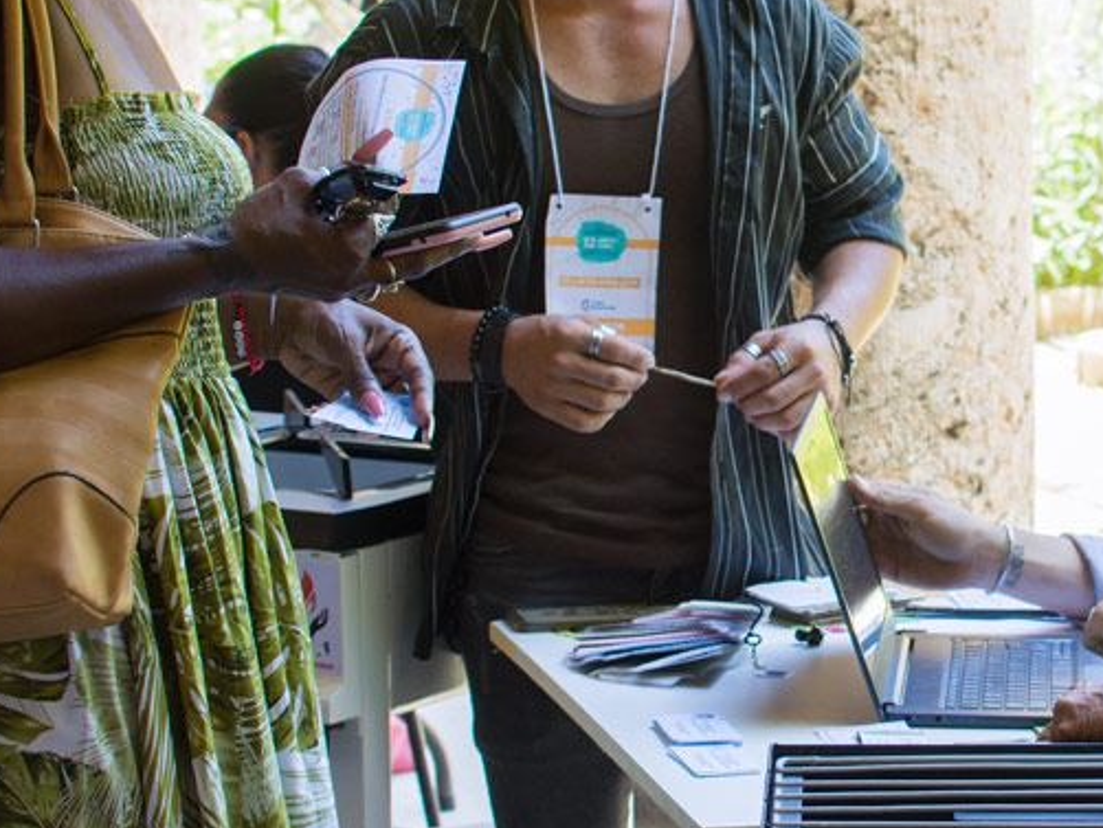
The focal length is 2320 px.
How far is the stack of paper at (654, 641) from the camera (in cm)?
252.0
